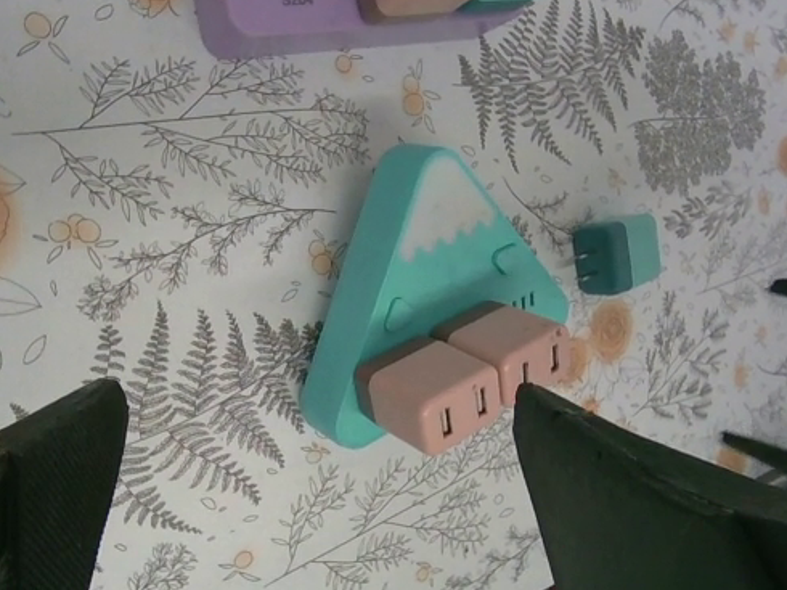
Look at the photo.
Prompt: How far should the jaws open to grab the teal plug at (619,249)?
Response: approximately 5.0 cm

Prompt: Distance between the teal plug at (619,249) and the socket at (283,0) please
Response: approximately 23.3 cm

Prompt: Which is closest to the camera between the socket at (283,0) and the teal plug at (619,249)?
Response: the socket

